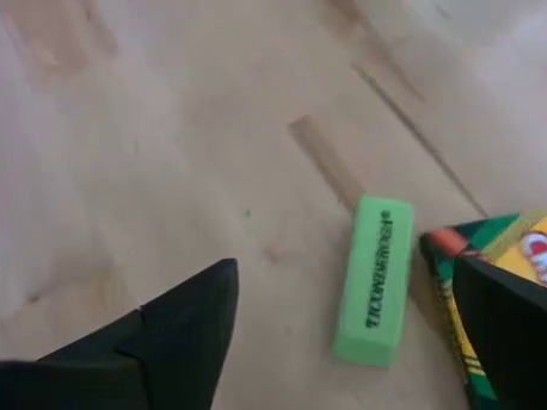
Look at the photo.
distance from camera to the small bright green block: 5.4 inches
wrist cam up-down from the tool axis to the small bright green block: 0.6 inches down
sideways offset of the small bright green block from fingertips: 0.4 inches right
